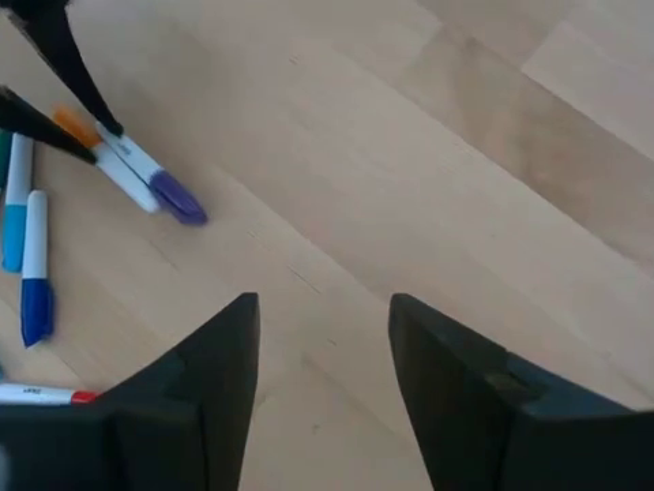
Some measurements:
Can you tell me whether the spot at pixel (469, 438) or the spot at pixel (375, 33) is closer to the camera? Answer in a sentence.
The closer one is the spot at pixel (469, 438).
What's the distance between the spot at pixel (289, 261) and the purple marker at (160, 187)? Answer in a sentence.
I get 8 cm.
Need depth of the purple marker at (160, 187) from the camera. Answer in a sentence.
The purple marker at (160, 187) sits about 24 cm away.
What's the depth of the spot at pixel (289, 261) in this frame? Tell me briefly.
About 24 cm from the camera.
